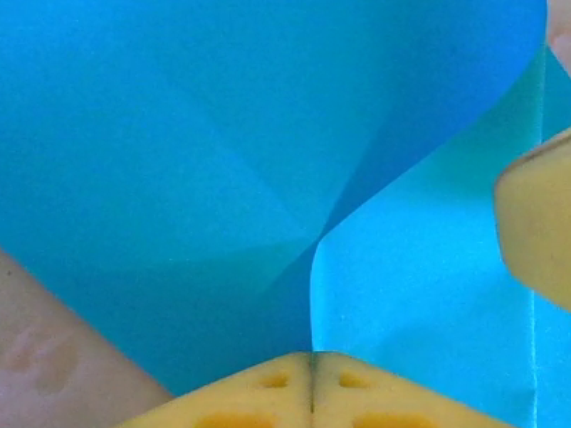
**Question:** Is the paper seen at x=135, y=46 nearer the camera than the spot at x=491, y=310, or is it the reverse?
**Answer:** The paper seen at x=135, y=46.

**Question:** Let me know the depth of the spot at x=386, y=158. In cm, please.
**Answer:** 10.0cm.

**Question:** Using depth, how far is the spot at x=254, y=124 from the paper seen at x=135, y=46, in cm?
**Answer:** 2.2cm.

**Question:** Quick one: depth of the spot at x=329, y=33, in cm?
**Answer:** 9.4cm.

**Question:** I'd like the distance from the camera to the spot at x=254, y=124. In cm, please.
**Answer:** 9.1cm.

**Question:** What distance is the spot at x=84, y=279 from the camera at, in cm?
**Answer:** 8.4cm.

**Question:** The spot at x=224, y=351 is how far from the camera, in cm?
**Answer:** 9.2cm.

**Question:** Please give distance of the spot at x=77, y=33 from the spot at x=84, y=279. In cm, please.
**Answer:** 3.6cm.

